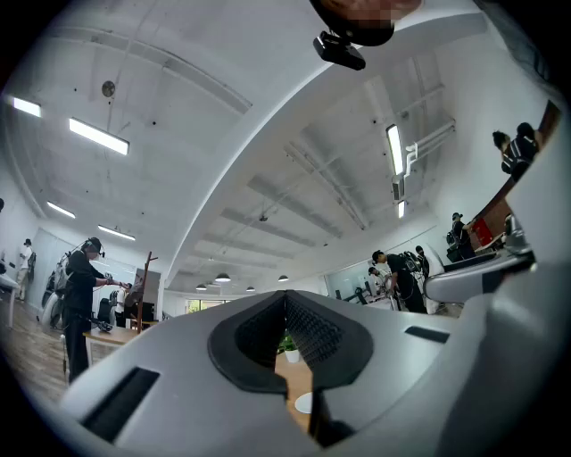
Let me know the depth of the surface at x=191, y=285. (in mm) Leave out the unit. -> 6293
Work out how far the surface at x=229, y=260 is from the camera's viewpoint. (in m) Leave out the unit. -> 6.220
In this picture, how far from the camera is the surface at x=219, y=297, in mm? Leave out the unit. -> 6663
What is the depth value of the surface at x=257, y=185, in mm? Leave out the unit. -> 3011
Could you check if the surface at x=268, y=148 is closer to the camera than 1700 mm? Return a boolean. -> True
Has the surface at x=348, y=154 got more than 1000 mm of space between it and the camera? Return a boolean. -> True
